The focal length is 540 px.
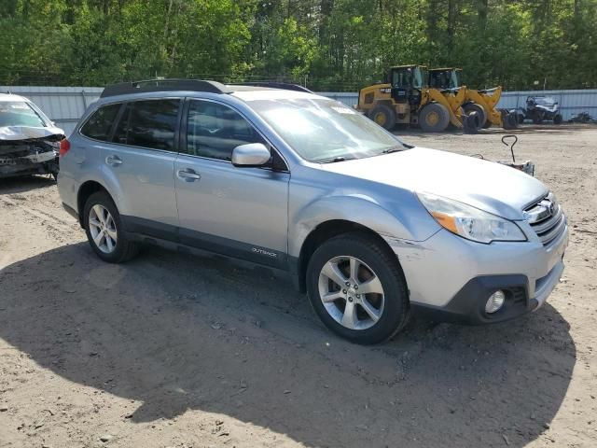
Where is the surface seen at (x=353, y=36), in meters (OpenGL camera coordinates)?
(3.50, 11.98, -34.59)

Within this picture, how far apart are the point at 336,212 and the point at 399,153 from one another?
1.16 m

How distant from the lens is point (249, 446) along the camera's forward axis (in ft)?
9.31

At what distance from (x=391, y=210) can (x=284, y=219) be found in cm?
89

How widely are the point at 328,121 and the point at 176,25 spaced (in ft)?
80.2

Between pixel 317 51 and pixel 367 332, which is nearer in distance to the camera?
pixel 367 332

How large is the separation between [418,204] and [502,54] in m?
35.5

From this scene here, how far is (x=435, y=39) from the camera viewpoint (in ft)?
121

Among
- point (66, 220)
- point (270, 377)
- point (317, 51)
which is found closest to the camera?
point (270, 377)

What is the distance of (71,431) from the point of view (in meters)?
3.00

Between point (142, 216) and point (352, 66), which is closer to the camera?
point (142, 216)

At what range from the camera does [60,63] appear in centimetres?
2336

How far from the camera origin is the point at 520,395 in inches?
126

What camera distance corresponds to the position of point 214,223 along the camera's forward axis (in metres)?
4.49

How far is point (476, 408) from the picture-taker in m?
3.10

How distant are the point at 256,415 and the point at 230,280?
2144 mm

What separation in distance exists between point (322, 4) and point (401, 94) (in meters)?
21.2

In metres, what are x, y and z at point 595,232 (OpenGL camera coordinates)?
(3.51, -0.10, -6.37)

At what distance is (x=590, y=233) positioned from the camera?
6.34 meters

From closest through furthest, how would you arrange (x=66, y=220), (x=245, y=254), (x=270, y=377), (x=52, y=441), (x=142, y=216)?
(x=52, y=441)
(x=270, y=377)
(x=245, y=254)
(x=142, y=216)
(x=66, y=220)

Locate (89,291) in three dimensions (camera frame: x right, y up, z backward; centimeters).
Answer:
(-193, -62, -498)

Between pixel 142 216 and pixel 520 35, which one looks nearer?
pixel 142 216

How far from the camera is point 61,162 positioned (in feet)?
19.8
